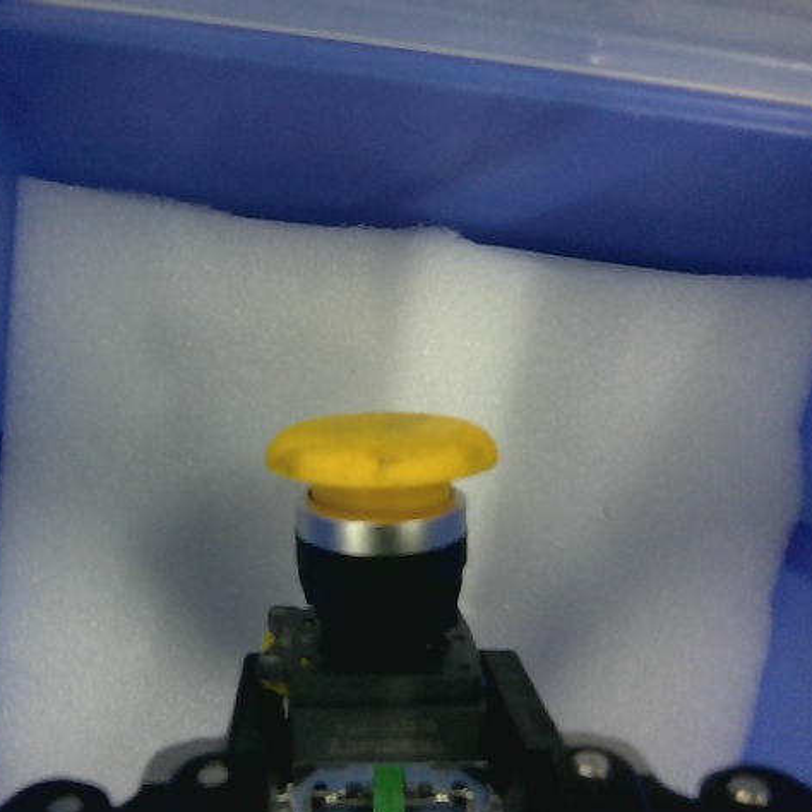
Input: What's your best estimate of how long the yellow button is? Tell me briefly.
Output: Around 3.9 centimetres, longest side.
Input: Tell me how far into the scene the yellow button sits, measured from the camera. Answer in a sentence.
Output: Its depth is about 13.3 centimetres.
